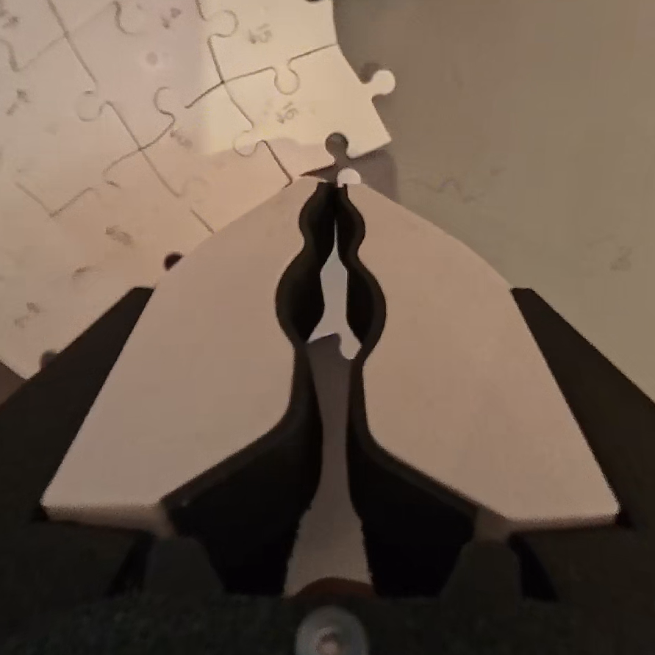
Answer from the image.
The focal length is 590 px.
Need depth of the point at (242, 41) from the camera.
Close to 121 mm.
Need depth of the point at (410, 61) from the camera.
Close to 138 mm.
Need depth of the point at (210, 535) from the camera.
Close to 71 mm.
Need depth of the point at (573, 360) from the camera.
Close to 83 mm.
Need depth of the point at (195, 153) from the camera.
Close to 129 mm.
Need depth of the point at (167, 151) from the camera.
Close to 126 mm.
